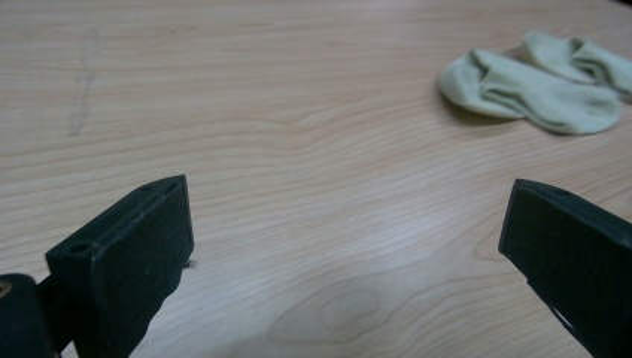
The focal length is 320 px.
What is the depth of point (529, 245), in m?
0.083
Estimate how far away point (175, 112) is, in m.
0.205
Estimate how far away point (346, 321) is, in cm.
12.3
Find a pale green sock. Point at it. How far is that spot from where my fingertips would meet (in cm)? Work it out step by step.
Where the fingertips would meet: pixel (343, 200), depth ≈ 11.4 cm
Pale green sock: pixel (488, 84), depth ≈ 25.0 cm
Ahead = object depth - fingertip depth = 25.0 - 11.4 = 13.6 cm
Right of the fingertips ≈ 12.4 cm
Down from the fingertips ≈ -8.1 cm
Distance = √(ahead² + right² + down²) = √(13.6² + 12.4² + (-8.1)²) = 20.1 cm
